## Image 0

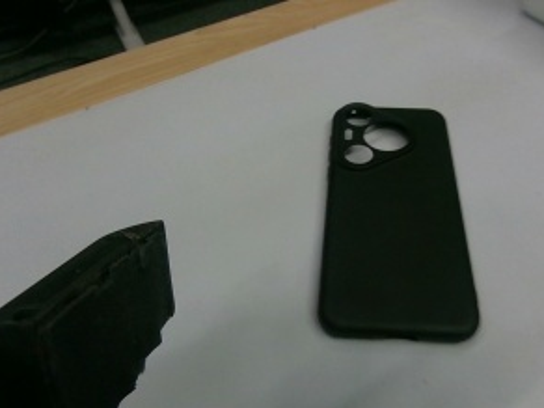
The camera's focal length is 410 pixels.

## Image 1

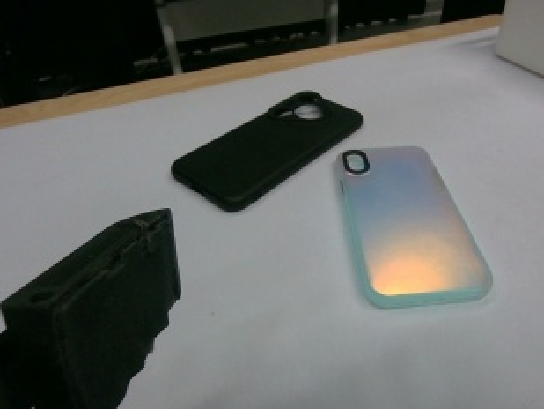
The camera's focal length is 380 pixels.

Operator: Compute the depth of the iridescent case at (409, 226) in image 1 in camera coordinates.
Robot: It's about 248 mm away.
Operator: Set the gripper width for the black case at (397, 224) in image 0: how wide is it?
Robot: Roughly 76 mm.
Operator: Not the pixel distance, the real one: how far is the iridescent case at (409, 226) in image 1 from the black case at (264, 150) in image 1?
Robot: The distance is about 132 mm.
